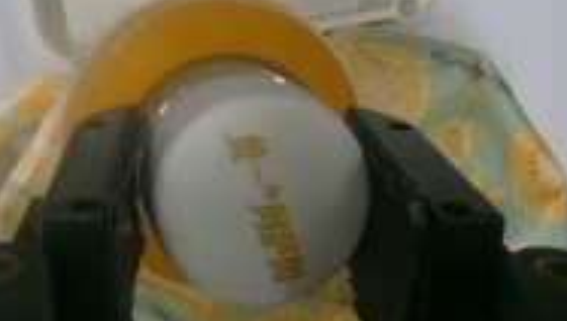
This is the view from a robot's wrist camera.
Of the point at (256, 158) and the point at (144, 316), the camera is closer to the point at (256, 158).
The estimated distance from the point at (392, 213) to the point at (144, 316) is 0.227 meters.
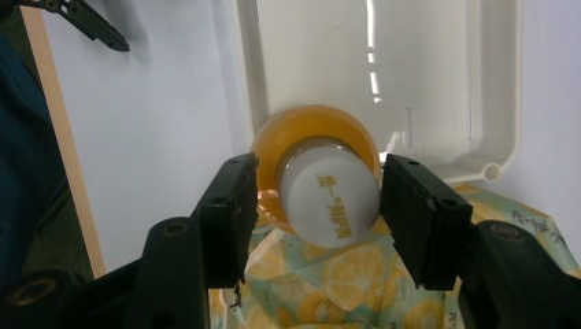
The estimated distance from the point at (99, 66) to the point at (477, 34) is 0.308 meters.
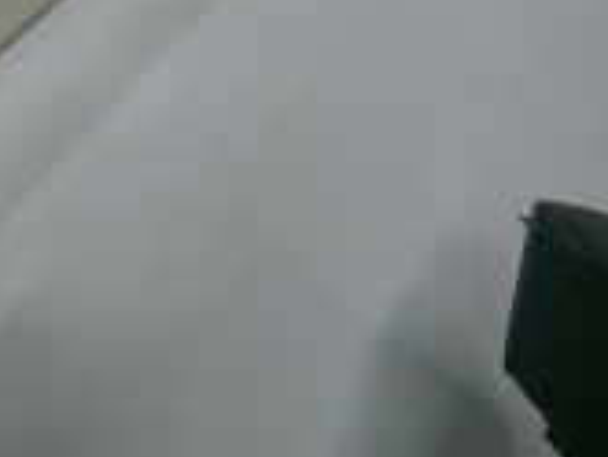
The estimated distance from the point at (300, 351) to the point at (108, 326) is 0.027 meters.
